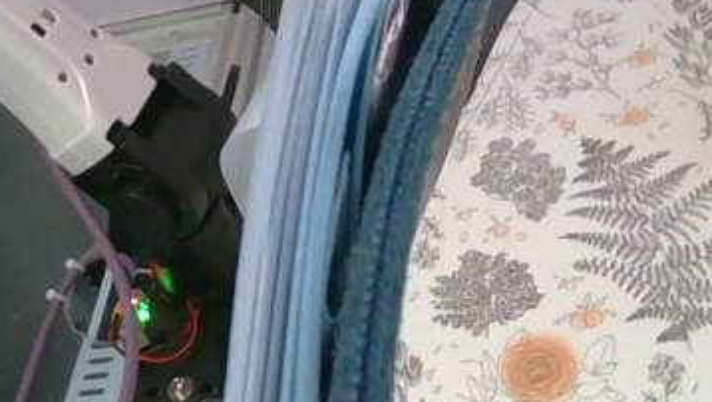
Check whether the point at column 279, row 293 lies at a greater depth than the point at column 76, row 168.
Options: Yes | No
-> No
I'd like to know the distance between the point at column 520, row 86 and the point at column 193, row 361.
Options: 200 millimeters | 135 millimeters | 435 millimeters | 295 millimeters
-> 295 millimeters
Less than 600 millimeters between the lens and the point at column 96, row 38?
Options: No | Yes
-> Yes
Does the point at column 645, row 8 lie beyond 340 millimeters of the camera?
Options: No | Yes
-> Yes
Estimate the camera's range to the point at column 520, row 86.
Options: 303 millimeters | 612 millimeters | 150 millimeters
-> 612 millimeters
